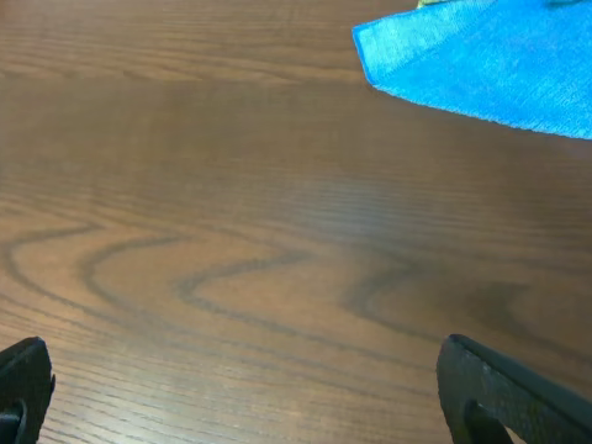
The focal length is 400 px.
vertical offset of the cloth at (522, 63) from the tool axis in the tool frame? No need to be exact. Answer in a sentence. Measured in the wrist cam image, the cloth at (522, 63)'s vertical distance from the end effector's aim line is 5 centimeters up.
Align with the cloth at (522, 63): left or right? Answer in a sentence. To reach the cloth at (522, 63), the hand has to go right.
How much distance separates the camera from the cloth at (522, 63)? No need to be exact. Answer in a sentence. The cloth at (522, 63) lies at roughly 34 centimeters from the camera.
